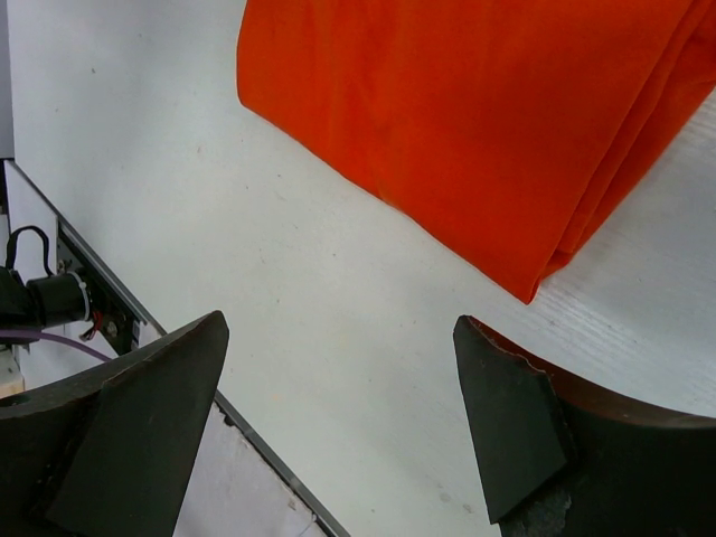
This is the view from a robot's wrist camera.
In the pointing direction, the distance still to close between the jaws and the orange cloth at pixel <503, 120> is 88mm.
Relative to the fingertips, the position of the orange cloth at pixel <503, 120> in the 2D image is higher.
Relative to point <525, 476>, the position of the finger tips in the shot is higher.
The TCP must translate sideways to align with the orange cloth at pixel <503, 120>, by 68mm right.
